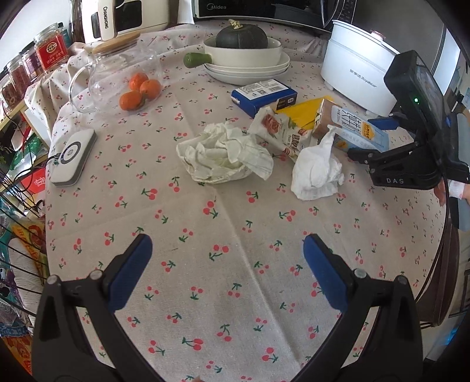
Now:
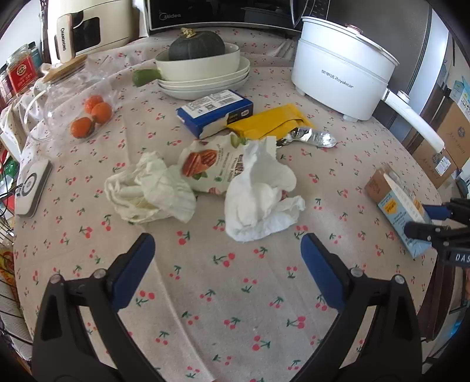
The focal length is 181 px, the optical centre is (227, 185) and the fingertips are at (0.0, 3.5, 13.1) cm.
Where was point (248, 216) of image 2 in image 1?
[319, 178]
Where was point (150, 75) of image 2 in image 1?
[201, 58]
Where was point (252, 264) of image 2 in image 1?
[308, 220]
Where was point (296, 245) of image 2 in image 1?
[339, 208]
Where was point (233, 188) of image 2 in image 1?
[307, 155]
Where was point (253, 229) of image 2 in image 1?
[312, 191]
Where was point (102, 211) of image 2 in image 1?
[169, 174]
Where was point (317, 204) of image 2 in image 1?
[351, 178]
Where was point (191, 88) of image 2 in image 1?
[240, 74]
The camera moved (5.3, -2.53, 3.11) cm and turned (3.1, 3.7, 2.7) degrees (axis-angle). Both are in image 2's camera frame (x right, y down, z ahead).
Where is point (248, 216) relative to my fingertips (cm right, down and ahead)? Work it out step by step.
In image 1: (319, 178)
Lens distortion: too large to triangulate
Depth by eye ≈ 14.3 cm
Right of the camera = (x − centre x) × depth ÷ focal length = (248 − 227) × 14.3 ÷ 181 = 1.7 cm
Down from the camera = (y − centre y) × depth ÷ focal length = (216 − 185) × 14.3 ÷ 181 = 2.4 cm
Offset = (right, down, depth) − fingertips = (1.7, 2.4, 14.3) − (0.0, 3.5, 13.1) = (1.7, -1.1, 1.2) cm
Between the fingers? maybe
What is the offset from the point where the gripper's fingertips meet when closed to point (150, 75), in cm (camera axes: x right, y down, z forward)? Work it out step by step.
In image 1: (201, 58)
Lens distortion: too large to triangulate
Depth by eye ≈ 23.1 cm
Right of the camera ≈ -12.2 cm
Down from the camera ≈ -17.5 cm
Offset = (right, down, depth) − fingertips = (-12.2, -17.5, 23.1) − (0.0, 3.5, 13.1) = (-12.2, -21.0, 10.0) cm
Between the fingers? no
